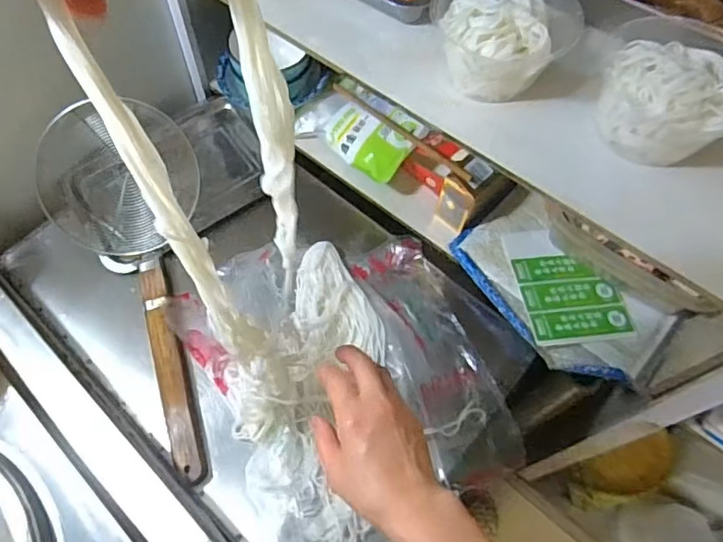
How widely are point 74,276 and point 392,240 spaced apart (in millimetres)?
437

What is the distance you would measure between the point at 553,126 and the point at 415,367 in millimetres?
318

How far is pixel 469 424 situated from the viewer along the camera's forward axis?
686 mm

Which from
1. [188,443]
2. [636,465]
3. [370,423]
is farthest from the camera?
[636,465]

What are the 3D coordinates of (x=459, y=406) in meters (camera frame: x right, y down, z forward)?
(0.112, 0.155, 0.692)

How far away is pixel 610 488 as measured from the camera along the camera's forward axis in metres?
1.118

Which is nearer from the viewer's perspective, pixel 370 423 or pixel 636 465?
pixel 370 423

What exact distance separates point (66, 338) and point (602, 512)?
99.5cm

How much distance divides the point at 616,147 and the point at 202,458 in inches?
21.37

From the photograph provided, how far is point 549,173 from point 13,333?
2.006 ft

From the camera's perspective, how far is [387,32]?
2.033 ft

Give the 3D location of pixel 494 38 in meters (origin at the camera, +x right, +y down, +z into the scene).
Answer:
(0.127, -0.225, 0.534)

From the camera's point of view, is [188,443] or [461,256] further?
[461,256]

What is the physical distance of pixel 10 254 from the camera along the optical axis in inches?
29.59

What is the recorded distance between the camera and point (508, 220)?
77.1 cm

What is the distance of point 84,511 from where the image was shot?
576mm

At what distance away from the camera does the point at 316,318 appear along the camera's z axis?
2.355 ft

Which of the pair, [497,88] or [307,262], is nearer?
[497,88]

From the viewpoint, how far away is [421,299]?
2.464 feet

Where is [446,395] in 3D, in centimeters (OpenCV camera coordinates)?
(9.7, 14.4, 69.3)

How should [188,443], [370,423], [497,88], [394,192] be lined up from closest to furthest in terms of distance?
[370,423] → [497,88] → [188,443] → [394,192]

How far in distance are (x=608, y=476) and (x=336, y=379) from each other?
0.860 metres

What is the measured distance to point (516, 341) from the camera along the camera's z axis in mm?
749
